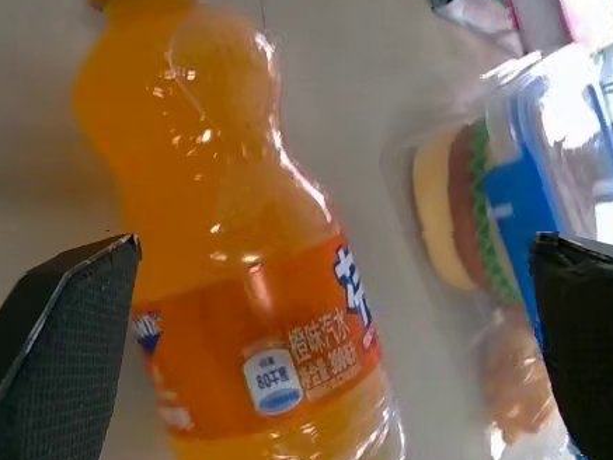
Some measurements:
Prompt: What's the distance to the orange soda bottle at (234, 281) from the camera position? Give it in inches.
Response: roughly 4.8 inches

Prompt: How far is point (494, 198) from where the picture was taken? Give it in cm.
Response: roughly 23.1 centimetres

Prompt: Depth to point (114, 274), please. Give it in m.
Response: roughly 0.089 metres

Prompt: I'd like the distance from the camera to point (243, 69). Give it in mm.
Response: roughly 126 millimetres

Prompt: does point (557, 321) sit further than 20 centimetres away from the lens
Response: no

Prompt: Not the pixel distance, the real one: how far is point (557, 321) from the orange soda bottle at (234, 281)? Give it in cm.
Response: roughly 6.5 centimetres

